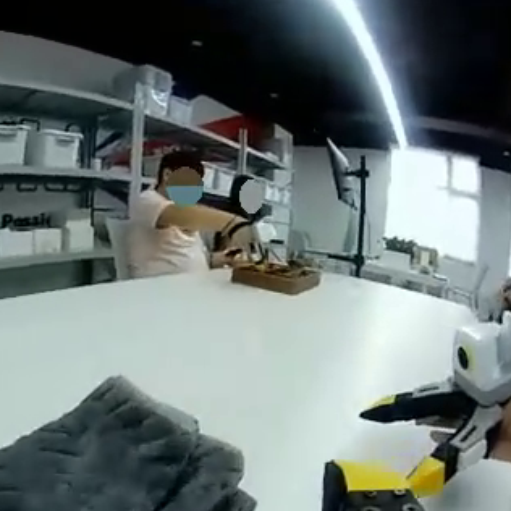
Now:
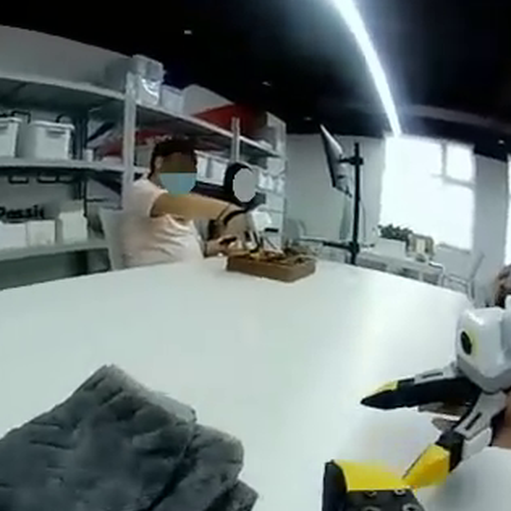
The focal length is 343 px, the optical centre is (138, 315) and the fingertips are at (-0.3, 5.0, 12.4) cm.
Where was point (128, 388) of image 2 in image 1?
[135, 399]
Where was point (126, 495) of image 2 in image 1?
[131, 501]
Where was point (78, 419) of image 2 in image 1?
[86, 427]
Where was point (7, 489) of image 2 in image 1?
[16, 493]
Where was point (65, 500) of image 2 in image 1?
[70, 506]
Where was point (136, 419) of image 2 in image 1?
[142, 428]
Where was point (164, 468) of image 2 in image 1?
[167, 475]
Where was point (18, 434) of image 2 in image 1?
[27, 441]
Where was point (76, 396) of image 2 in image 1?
[84, 406]
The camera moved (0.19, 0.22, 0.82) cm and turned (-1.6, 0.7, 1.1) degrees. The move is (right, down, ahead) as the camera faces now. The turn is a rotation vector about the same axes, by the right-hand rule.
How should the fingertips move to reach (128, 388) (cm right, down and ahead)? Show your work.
Same point in image 1: (135, 399)
Lens distortion: small
Without the rotation = (135, 399) rotated by (1.6, -0.7, -1.1) degrees = (132, 389)
Shift in x = 132 - 128 = 4 px, too small to triangulate
Depth: about 19.6 cm
Right of the camera = (x - centre x) * depth / focal length = (128 - 138) * 19.6 / 343 = -0.6 cm
Down from the camera = (y - centre y) * depth / focal length = (388 - 315) * 19.6 / 343 = 4.2 cm
From the fingertips = (right, down, depth) - fingertips = (-0.6, 4.2, 19.6) - (-0.3, 5.0, 12.4) = (-0.3, -0.8, 7.2) cm
Is that point where the fingertips would close? no
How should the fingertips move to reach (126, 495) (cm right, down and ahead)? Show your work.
Same point in image 1: (131, 501)
Lens distortion: too large to triangulate
Depth: about 15.1 cm
Right of the camera: about -0.5 cm
Down from the camera: about 8.8 cm
From the fingertips = (right, down, depth) - fingertips = (-0.5, 8.8, 15.1) - (-0.3, 5.0, 12.4) = (-0.2, 3.8, 2.7) cm
Is that point where the fingertips would close? no
